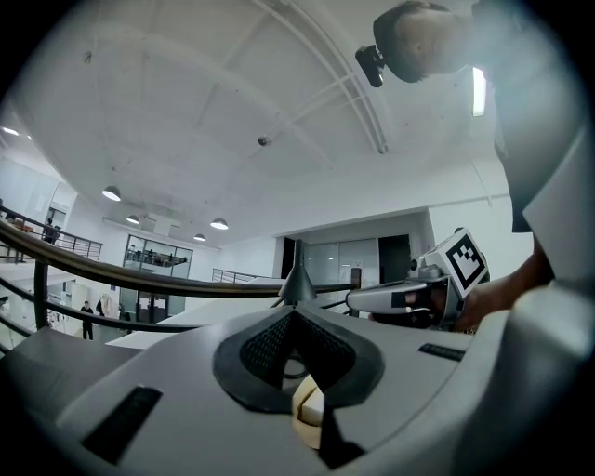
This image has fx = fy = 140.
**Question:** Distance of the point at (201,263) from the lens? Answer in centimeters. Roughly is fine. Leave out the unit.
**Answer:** 652

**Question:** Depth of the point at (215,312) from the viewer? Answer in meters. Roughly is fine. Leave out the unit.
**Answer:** 1.79

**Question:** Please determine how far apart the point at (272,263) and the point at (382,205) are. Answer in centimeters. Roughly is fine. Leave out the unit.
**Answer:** 327

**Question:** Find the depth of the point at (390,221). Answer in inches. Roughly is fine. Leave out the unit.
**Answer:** 142

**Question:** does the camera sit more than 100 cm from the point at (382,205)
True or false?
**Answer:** True

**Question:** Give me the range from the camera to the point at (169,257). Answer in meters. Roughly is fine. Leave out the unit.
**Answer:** 5.48

